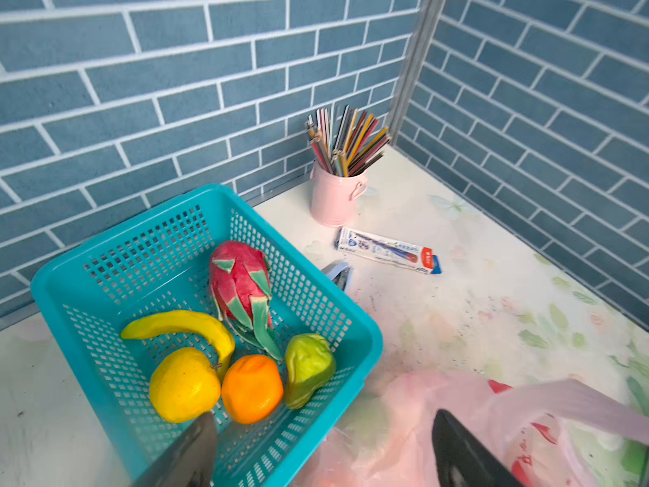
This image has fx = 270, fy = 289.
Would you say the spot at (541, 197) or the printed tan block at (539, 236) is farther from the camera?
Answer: I'd need a view that shows the printed tan block, and this one doesn't.
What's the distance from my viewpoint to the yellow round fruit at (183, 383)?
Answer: The yellow round fruit at (183, 383) appears at a camera distance of 28.9 cm.
